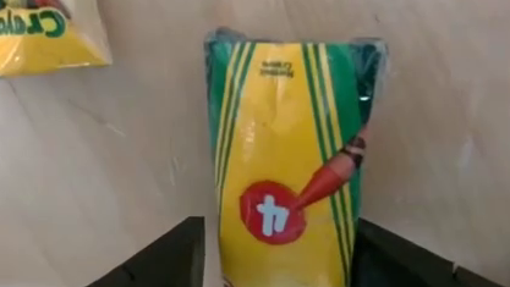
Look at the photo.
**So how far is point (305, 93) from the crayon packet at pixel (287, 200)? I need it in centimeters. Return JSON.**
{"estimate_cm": 2.2}

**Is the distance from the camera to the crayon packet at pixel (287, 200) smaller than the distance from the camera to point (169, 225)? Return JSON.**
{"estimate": true}

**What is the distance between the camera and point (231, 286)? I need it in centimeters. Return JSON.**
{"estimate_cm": 8.9}

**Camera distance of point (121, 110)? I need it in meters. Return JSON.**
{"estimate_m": 0.097}

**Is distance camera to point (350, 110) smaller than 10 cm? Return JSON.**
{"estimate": true}

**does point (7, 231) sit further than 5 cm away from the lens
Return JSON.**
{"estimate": true}

